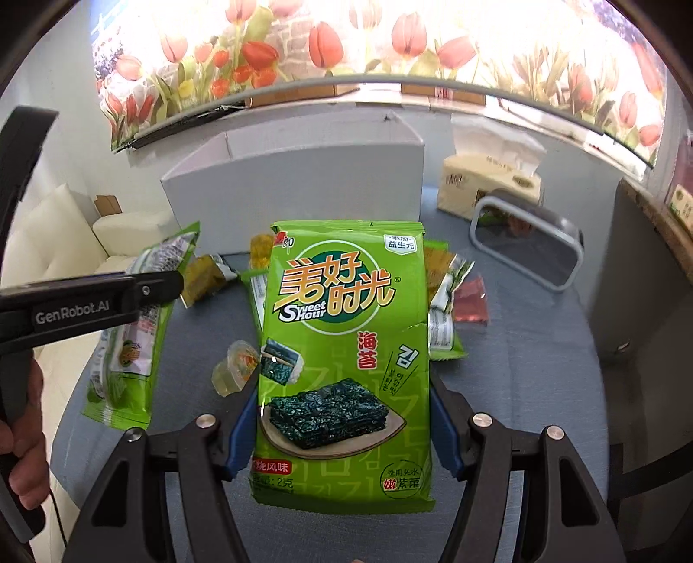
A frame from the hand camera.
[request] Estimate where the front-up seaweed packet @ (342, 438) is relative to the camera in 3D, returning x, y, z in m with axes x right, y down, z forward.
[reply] 0.000, 0.049, 0.085
